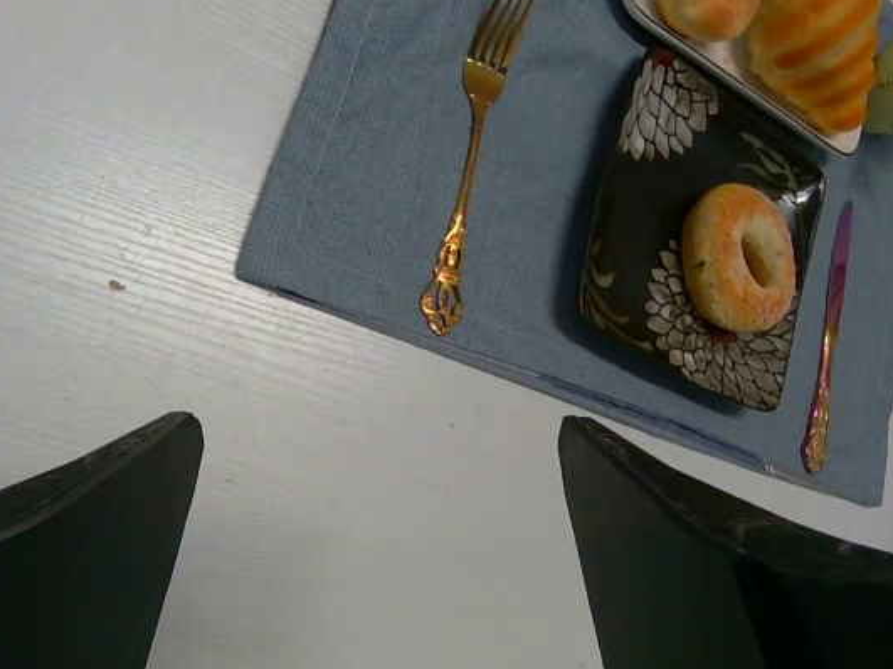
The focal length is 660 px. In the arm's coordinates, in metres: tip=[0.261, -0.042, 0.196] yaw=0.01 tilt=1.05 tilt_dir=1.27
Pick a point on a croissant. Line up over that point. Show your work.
Croissant: pixel (814, 22)
Spot straight below the gripper: (209, 422)
Error right in the picture ≈ 0.357 m
Error up in the picture ≈ 0.253 m
Picture right, in the arm's axes = (cos(yaw), sin(yaw)) = (cos(0.01), sin(0.01)) = (1.000, 0.010)
Picture up, in the arm's axes = (-sin(yaw), cos(yaw)) = (-0.010, 1.000)
Move = error right * picture right + error up * picture up = 0.357 * (1.000, 0.010) + 0.253 * (-0.010, 1.000) = (0.354, 0.257) m
New position = tip + move = (0.261, -0.042) + (0.354, 0.257) = (0.615, 0.215) m
Length of the move = sqrt(0.354^2 + 0.257^2) = 0.437 m
Lined up before the move (within 0.02 m)? 0.437 >= 0.02, so no
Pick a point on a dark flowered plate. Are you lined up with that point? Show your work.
Dark flowered plate: pixel (692, 138)
Spot straight below the gripper: (209, 422)
Error right in the picture ≈ 0.307 m
Error up in the picture ≈ 0.188 m
Picture right, in the arm's axes = (cos(yaw), sin(yaw)) = (cos(0.01), sin(0.01)) = (1.000, 0.010)
Picture up, in the arm's axes = (-sin(yaw), cos(yaw)) = (-0.010, 1.000)
Move = error right * picture right + error up * picture up = 0.307 * (1.000, 0.010) + 0.188 * (-0.010, 1.000) = (0.305, 0.191) m
New position = tip + move = (0.261, -0.042) + (0.305, 0.191) = (0.566, 0.149) m
Length of the move = sqrt(0.305^2 + 0.191^2) = 0.360 m
Lined up (within 0.02 m)? 0.360 >= 0.02, so no
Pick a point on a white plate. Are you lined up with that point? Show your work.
White plate: pixel (725, 59)
Spot straight below the gripper: (209, 422)
Error right in the picture ≈ 0.341 m
Error up in the picture ≈ 0.251 m
Picture right, in the arm's axes = (cos(yaw), sin(yaw)) = (cos(0.01), sin(0.01)) = (1.000, 0.010)
Picture up, in the arm's axes = (-sin(yaw), cos(yaw)) = (-0.010, 1.000)
Move = error right * picture right + error up * picture up = 0.341 * (1.000, 0.010) + 0.251 * (-0.010, 1.000) = (0.338, 0.254) m
New position = tip + move = (0.261, -0.042) + (0.338, 0.254) = (0.599, 0.212) m
Length of the move = sqrt(0.338^2 + 0.254^2) = 0.423 m
Lined up (within 0.02 m)? 0.423 >= 0.02, so no
